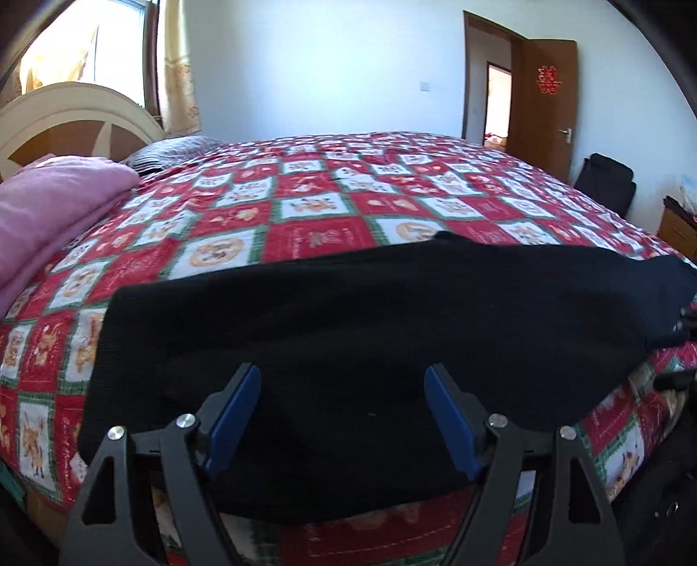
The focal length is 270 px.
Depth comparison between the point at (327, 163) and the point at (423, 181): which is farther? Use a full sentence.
Between the point at (423, 181) and the point at (327, 163), the one that lies farther from the camera is the point at (327, 163).
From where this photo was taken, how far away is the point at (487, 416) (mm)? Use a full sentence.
The estimated depth of the point at (487, 416) from the camera is 68 millimetres.
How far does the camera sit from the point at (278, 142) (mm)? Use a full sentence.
The point at (278, 142) lies at roughly 1020 millimetres from the camera.
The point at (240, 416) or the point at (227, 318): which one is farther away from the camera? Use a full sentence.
Between the point at (240, 416) and the point at (227, 318), the more distant from the lens is the point at (227, 318).
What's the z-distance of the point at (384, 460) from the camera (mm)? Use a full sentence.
The scene depth at the point at (384, 460) is 94 millimetres.
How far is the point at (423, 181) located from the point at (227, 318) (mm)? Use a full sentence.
The estimated distance from the point at (227, 318) to the point at (423, 181) is 437 millimetres.
